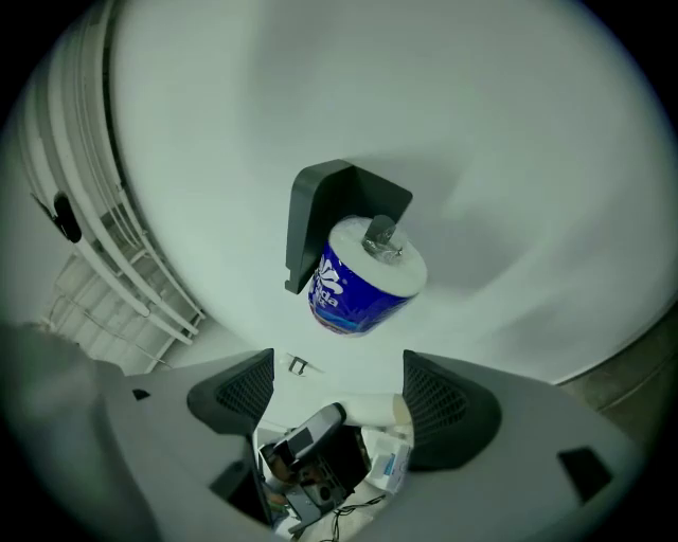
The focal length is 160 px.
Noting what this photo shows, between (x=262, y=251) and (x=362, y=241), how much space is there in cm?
30.2

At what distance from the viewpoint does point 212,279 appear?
691 mm

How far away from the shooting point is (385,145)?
14.0cm

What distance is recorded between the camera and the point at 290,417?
4.843 ft

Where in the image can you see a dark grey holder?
(331, 202)

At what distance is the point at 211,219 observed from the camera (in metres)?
0.353

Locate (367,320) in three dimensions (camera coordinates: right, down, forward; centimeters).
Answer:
(2.5, 4.3, 14.0)

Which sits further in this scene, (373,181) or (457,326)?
(457,326)

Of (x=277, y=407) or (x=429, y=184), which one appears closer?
(x=429, y=184)

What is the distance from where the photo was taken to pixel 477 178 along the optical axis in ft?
0.400

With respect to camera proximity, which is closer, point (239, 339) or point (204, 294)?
point (204, 294)

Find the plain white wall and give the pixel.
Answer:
[498,118]

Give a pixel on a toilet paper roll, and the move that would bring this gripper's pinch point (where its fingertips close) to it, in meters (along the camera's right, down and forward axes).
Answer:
[355, 285], offset (0.019, -0.044, 0.009)

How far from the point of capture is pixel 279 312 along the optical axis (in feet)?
1.873

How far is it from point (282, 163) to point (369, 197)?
132 mm

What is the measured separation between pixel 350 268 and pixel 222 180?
0.327 m

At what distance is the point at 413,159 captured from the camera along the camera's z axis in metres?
0.139

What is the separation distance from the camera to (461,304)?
0.771 feet

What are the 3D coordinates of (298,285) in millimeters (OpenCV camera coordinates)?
(-53, 17, 204)

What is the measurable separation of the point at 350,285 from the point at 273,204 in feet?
0.706
